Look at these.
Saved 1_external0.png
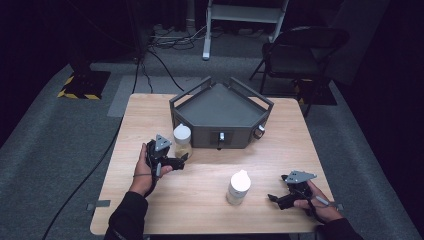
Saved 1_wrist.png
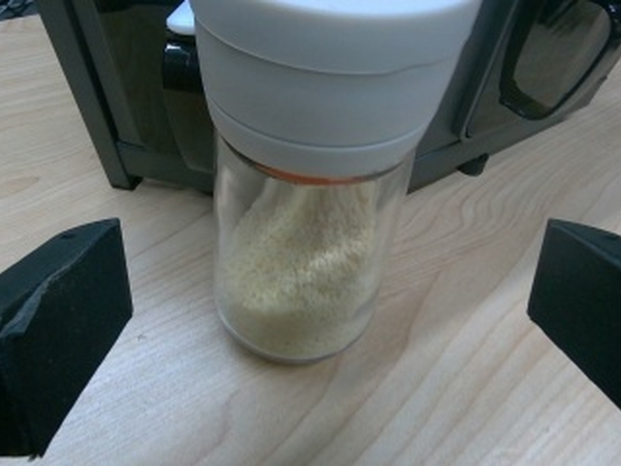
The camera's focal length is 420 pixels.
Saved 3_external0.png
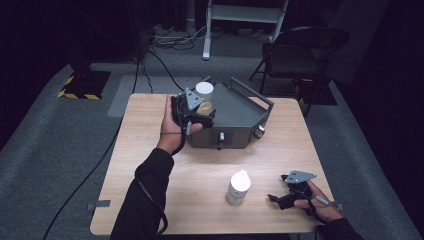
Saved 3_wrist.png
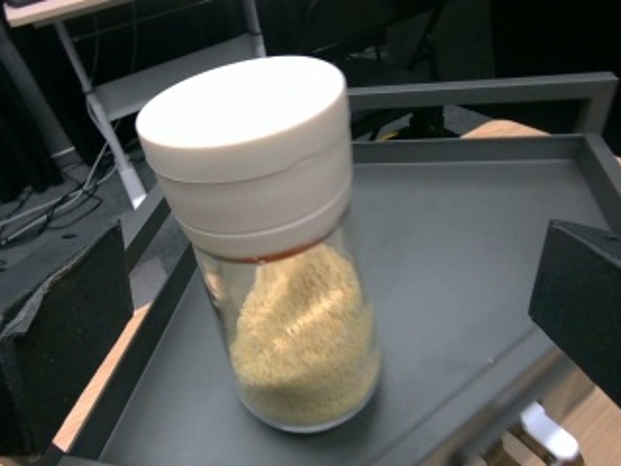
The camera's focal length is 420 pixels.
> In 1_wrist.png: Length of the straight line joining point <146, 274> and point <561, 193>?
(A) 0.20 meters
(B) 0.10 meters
(A)
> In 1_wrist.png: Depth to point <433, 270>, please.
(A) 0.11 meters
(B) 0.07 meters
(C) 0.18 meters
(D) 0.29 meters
(C)
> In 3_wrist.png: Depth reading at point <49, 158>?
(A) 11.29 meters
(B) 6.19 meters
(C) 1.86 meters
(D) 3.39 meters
(C)
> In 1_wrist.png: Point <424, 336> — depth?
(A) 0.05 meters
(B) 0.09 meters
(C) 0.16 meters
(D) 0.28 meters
(C)
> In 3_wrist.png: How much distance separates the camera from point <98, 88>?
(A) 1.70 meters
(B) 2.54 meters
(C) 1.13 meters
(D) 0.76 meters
(A)
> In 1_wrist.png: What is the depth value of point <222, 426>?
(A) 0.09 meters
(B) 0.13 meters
(B)
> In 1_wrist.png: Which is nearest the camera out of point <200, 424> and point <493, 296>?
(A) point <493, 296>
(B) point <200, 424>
(B)
